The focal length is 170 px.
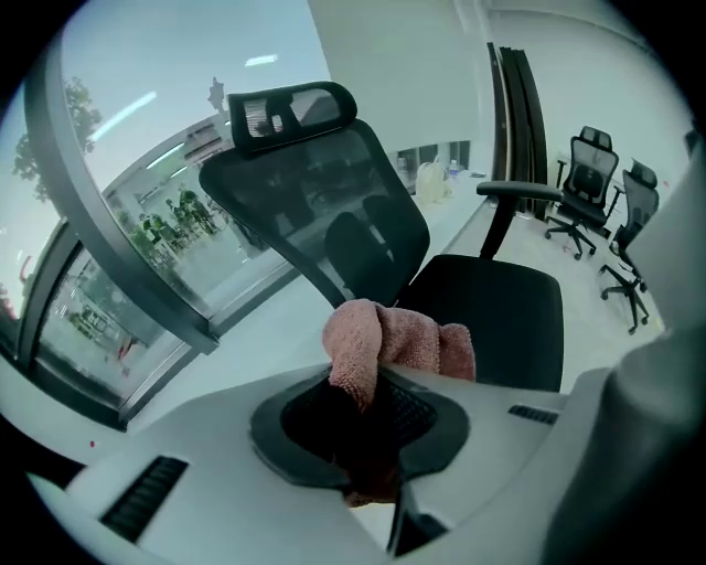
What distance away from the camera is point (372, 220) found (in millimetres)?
435

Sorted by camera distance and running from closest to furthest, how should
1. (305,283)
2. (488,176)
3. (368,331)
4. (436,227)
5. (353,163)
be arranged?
(368,331) < (353,163) < (305,283) < (436,227) < (488,176)

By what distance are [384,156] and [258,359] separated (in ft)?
2.653

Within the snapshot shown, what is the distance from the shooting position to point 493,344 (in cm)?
31.1

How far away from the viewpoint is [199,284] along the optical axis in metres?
0.560

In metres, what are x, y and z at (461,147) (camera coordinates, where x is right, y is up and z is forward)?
(1.162, 1.440, 1.300)

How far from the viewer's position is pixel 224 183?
252mm

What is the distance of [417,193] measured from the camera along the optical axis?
99.6cm

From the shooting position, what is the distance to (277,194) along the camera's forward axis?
316 mm

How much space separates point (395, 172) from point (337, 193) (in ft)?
0.804

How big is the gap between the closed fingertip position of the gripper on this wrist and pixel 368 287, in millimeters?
315

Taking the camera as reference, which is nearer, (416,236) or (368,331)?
(368,331)

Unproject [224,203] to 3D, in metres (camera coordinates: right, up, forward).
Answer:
(-0.249, 0.153, 0.260)

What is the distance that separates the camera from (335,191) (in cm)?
39.0

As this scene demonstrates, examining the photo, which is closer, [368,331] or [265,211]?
[368,331]

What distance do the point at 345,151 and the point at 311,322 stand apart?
0.548 meters

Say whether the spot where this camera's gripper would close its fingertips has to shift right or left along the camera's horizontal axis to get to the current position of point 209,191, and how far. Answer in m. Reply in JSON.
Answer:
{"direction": "left", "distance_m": 0.286}

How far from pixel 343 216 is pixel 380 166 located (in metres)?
0.241

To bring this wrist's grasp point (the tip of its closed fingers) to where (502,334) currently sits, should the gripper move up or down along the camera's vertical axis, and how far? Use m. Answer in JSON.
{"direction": "down", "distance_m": 0.077}

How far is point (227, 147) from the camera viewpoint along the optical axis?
232 millimetres

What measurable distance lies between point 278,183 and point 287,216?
7.9 centimetres

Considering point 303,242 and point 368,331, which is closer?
point 368,331

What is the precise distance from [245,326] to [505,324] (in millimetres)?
883

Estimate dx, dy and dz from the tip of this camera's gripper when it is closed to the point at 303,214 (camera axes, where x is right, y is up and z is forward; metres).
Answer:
(-0.116, 0.203, 0.238)

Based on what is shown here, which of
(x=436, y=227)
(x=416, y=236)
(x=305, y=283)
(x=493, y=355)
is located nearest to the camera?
(x=493, y=355)

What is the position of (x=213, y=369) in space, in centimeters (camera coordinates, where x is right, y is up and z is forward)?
(-55.6, -34.9, 50.7)

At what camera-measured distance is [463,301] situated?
1.408ft
